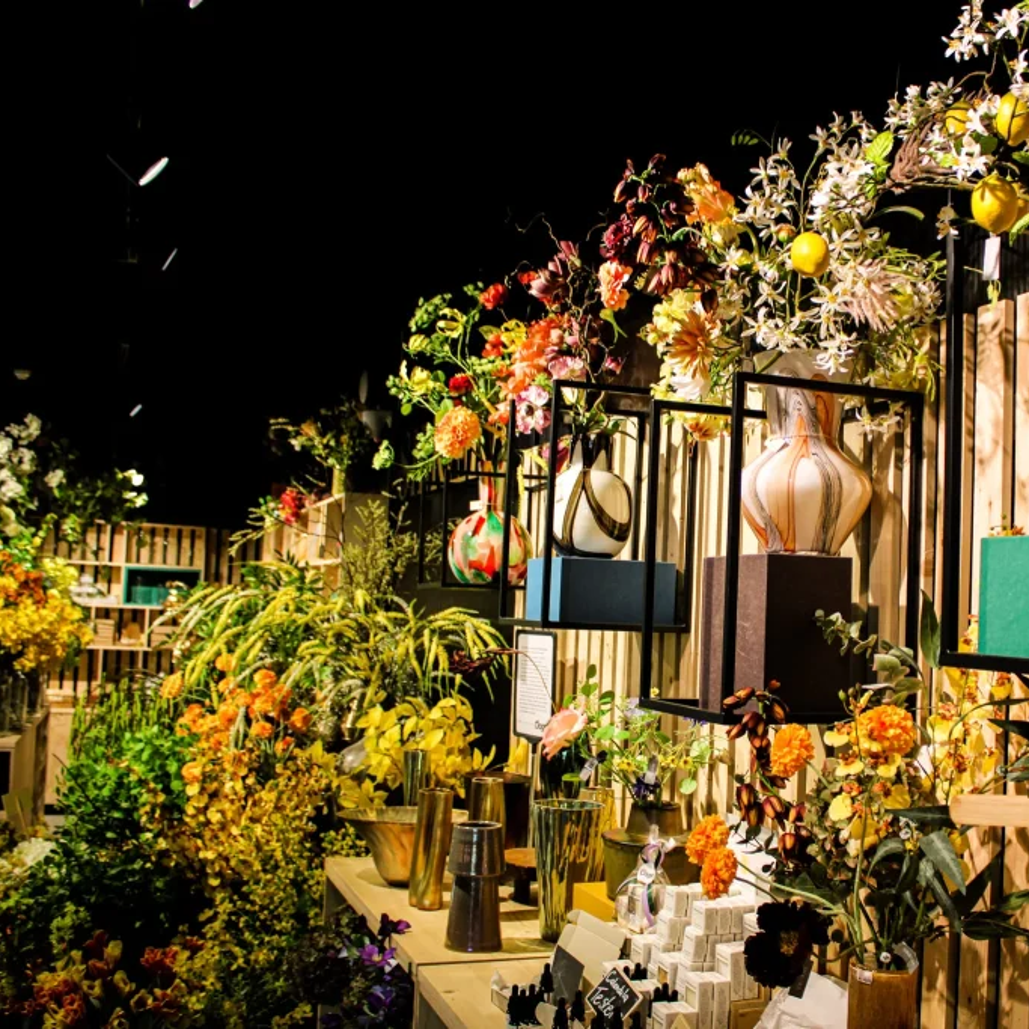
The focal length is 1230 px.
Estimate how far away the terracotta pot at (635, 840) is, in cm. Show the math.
Edges: (603, 869), (698, 869)
Physical span: about 19.0 cm
Span in the image = 698 - 603 = 95 px
Distance = focal length * physical span / span in the image = 1230 * 19.0 / 95 = 246.0 cm
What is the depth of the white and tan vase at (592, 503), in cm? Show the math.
Edges: (597, 433), (590, 557)
Physical span: about 25.2 cm
Span in the image = sqrt((597 - 590)^2 + (557 - 433)^2) = 124 px
Distance = focal length * physical span / span in the image = 1230 * 25.2 / 124 = 250.0 cm
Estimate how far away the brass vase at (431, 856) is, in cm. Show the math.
Edges: (437, 787), (425, 910)
Physical span: about 29.1 cm
Span in the image = sqrt((437 - 425)^2 + (910 - 787)^2) = 124 px
Distance = focal length * physical span / span in the image = 1230 * 29.1 / 124 = 288.7 cm
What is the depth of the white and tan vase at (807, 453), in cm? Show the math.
Edges: (808, 351), (799, 553)
Physical span: about 30.2 cm
Span in the image = sqrt((808 - 799)^2 + (553 - 351)^2) = 202 px
Distance = focal length * physical span / span in the image = 1230 * 30.2 / 202 = 183.9 cm
